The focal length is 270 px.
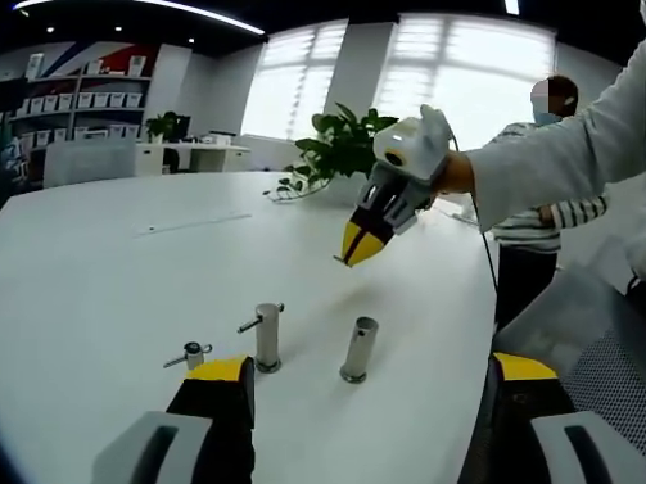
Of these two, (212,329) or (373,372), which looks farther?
(212,329)

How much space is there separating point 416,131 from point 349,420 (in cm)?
27.7

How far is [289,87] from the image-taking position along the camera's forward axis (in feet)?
11.308

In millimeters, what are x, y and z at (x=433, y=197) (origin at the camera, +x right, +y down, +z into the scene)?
(131, -55, 303)

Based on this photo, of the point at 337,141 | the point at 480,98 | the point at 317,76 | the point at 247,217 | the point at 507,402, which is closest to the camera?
the point at 507,402

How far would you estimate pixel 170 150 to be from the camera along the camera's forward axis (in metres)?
3.377

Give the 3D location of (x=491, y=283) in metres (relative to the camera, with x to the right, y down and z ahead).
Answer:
(0.367, 0.093, 0.511)

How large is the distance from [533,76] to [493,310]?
8.430 ft

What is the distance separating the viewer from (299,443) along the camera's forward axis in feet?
0.534

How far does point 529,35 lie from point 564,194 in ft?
9.167

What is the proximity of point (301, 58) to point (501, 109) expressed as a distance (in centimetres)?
279.5

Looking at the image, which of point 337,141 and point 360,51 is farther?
point 360,51

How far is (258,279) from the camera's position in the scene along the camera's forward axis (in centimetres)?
38.6

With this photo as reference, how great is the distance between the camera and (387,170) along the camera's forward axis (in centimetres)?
31.6

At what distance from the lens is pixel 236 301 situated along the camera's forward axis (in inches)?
12.82

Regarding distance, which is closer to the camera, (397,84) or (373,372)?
(373,372)

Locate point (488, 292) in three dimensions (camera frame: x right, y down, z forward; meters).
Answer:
(0.327, 0.102, 0.463)

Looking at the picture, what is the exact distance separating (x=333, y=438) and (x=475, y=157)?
0.343m

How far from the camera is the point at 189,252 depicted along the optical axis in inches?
16.49

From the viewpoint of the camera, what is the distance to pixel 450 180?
0.293m

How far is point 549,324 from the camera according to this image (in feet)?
0.770

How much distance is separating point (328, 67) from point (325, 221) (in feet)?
10.359

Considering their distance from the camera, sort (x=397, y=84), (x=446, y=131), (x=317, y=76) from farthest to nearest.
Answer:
1. (x=317, y=76)
2. (x=397, y=84)
3. (x=446, y=131)
